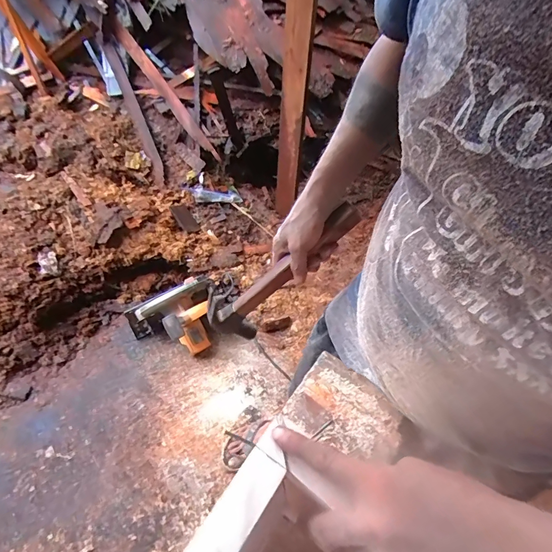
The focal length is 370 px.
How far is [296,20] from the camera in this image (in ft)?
3.70

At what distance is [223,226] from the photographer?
1551mm

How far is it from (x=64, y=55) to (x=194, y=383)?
1.55 metres

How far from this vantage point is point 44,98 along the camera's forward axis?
159.3cm

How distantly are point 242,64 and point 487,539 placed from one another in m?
1.74

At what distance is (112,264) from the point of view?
1370 mm

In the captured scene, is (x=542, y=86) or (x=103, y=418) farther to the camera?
(x=103, y=418)

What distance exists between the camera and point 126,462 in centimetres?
111.0

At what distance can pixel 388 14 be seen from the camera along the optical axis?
351 millimetres

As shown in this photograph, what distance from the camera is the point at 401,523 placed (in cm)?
23.2

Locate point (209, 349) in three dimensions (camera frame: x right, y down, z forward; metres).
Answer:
(-0.238, 0.263, 1.333)

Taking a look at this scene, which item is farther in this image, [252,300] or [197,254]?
[197,254]

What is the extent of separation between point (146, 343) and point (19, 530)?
0.60m

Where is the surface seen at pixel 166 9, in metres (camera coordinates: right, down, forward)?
(-0.441, -1.077, 1.512)

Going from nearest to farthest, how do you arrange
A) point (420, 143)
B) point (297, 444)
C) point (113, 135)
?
point (420, 143)
point (297, 444)
point (113, 135)

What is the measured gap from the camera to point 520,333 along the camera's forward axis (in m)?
0.23

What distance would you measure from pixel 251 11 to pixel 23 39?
3.092ft

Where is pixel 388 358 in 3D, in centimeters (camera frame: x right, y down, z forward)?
(10.3, 7.6, 34.4)

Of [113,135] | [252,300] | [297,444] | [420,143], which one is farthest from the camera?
[113,135]

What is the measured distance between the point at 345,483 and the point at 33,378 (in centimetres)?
133.3

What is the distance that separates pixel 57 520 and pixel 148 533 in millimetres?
249

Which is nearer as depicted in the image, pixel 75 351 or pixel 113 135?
pixel 75 351

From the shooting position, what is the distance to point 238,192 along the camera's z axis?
1.68 meters
